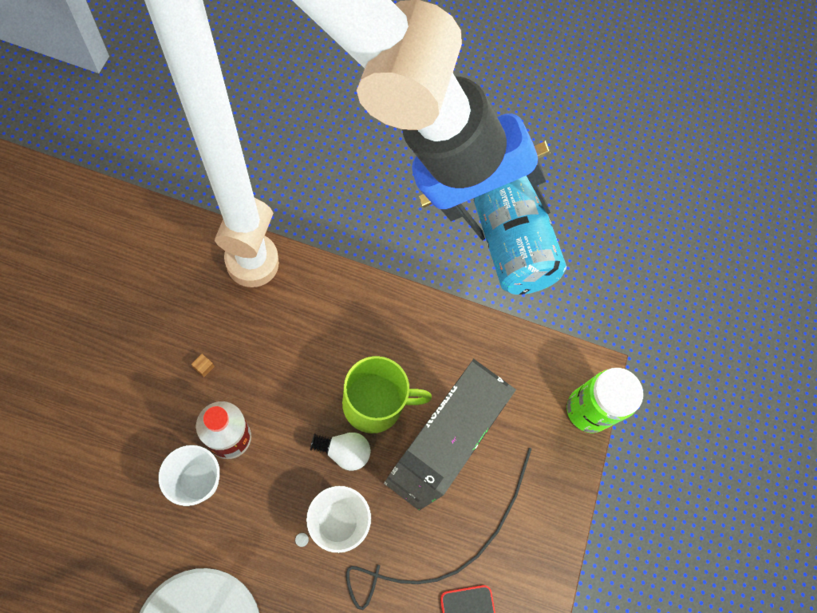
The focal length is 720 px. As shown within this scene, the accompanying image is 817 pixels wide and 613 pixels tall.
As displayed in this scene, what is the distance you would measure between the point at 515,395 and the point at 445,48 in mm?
688

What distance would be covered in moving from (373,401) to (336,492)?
15.7 cm

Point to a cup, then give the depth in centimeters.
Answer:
(189, 475), 100.4 centimeters

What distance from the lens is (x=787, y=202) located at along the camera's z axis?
6.865ft

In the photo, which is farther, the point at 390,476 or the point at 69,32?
the point at 69,32

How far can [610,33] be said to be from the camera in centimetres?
223.6

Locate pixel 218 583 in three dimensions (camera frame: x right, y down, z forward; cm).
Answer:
(-25.1, 36.5, 94.8)

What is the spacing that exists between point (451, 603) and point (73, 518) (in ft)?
1.722

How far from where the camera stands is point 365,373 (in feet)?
3.500

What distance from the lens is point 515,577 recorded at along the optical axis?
1.010m

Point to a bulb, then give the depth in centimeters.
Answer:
(344, 449), 99.4 centimeters

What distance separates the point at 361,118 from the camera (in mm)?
2030

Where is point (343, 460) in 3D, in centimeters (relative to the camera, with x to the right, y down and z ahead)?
(-9.0, 21.2, 99.5)

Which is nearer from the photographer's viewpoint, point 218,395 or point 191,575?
point 191,575

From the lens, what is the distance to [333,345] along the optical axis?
109.6 cm

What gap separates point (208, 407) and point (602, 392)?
20.78 inches

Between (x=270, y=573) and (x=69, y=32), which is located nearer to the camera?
(x=270, y=573)

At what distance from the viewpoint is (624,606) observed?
165.7 cm

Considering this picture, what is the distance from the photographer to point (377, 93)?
50.8cm
